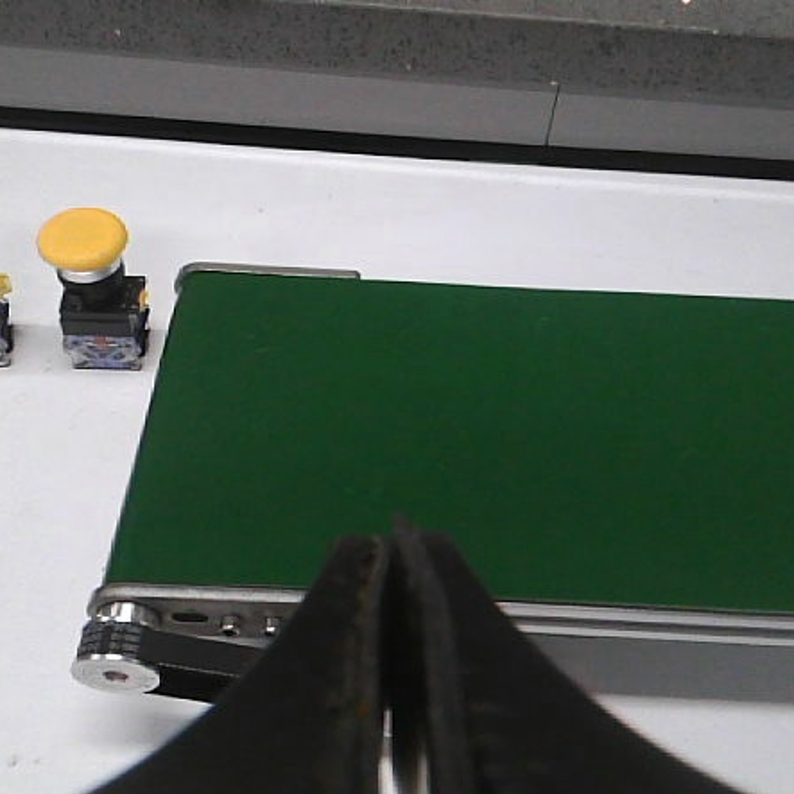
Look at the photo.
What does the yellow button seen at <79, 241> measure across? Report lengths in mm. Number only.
37

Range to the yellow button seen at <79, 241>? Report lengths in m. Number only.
0.383

